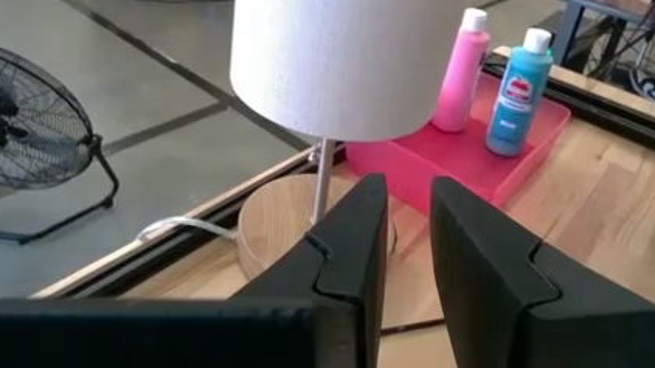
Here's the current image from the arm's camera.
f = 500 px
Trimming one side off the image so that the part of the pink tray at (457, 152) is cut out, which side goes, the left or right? right
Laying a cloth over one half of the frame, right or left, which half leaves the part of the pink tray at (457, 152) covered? right
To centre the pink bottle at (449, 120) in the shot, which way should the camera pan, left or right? right
